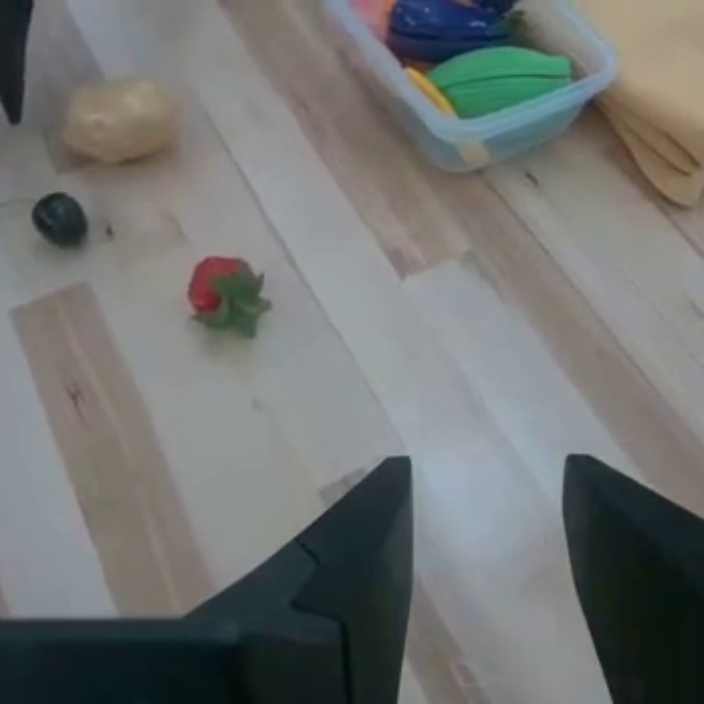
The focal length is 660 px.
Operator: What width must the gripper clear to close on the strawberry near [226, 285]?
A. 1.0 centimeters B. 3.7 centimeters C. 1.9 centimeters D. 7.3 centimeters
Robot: B.
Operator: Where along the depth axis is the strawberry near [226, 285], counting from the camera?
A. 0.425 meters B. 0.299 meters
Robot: B.
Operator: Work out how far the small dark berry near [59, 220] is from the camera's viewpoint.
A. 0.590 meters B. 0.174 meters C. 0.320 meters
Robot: C.
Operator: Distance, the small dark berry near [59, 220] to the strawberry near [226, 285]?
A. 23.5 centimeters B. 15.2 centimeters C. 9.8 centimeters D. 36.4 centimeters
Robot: C.
